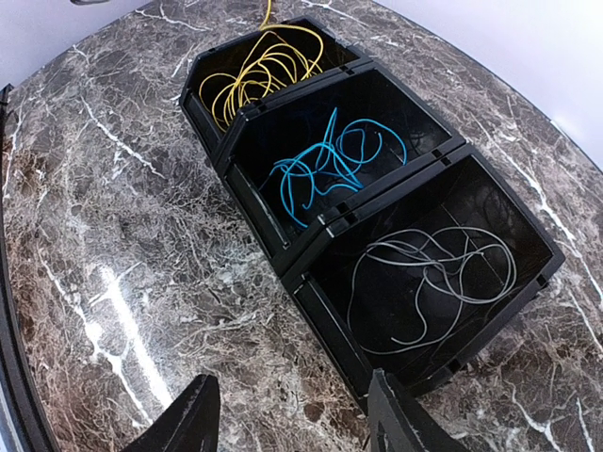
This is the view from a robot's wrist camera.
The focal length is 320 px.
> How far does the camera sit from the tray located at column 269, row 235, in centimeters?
25
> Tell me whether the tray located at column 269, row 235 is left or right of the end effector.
left
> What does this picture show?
Three black open bins in a row hold yellow, blue and grey cables or cords, with the tips of a black gripper visible at the bottom edge.
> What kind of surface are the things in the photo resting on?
A shiny, dark stone-look tabletop
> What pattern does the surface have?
Marble-like, with pale veins
